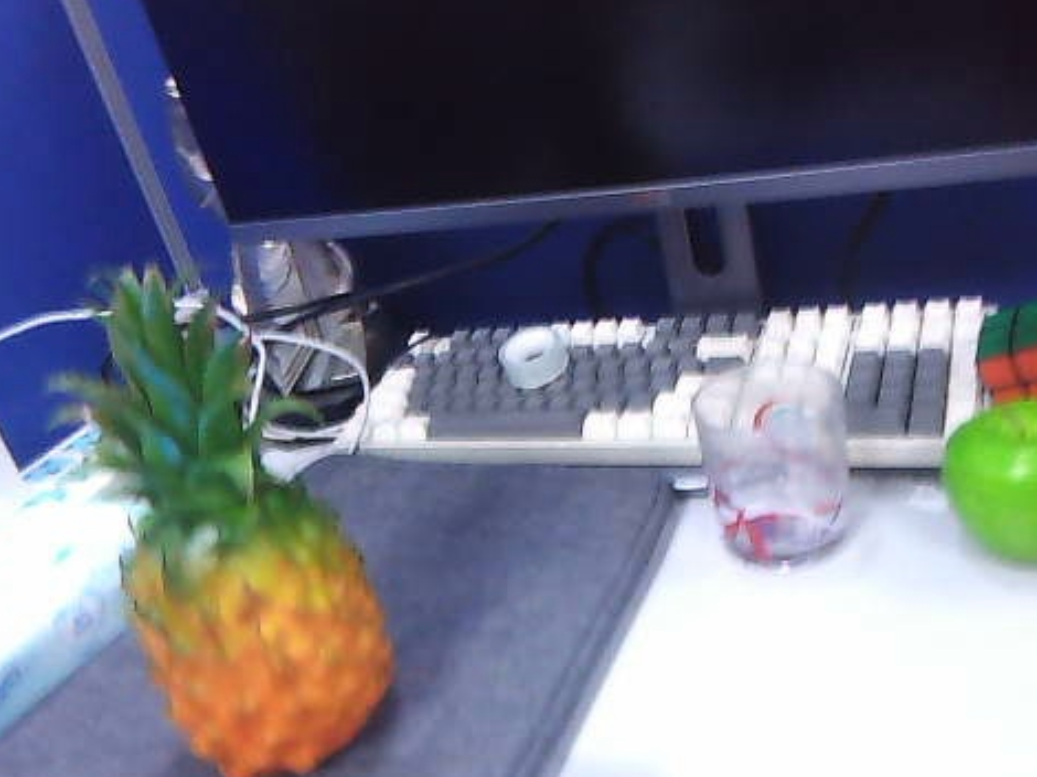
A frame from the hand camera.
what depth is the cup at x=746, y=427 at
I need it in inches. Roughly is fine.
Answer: 20 inches
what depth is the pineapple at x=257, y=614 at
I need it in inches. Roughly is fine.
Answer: 16 inches
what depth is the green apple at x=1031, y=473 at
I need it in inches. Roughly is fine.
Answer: 18 inches
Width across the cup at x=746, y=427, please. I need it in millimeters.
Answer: 70 millimeters
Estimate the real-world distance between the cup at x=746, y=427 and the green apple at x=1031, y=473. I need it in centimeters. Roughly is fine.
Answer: 14 centimeters
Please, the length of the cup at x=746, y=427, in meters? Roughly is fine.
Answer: 0.11 meters
